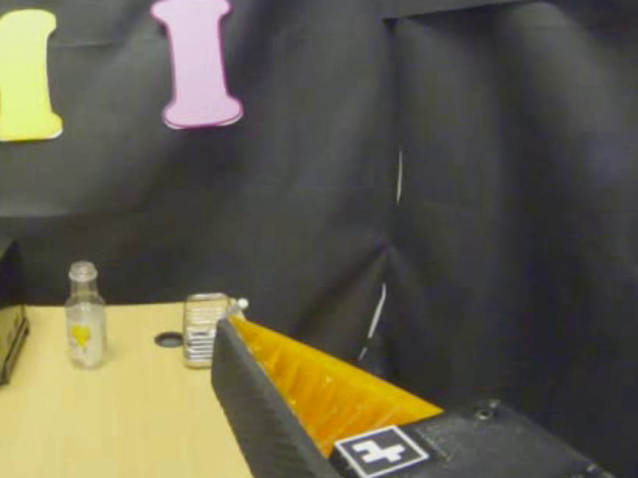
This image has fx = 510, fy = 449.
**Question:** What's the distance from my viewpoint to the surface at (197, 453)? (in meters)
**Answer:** Somewhere near 0.553 meters.

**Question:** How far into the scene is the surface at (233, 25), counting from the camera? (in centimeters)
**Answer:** 90.3 centimeters or so.

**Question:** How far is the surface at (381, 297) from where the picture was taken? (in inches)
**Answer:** 48.1 inches, roughly.

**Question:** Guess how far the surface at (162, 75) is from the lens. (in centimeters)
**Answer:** About 88.0 centimeters.

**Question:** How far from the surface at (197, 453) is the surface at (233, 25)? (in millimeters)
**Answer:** The distance is about 854 millimeters.

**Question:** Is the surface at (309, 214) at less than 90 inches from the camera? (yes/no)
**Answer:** yes

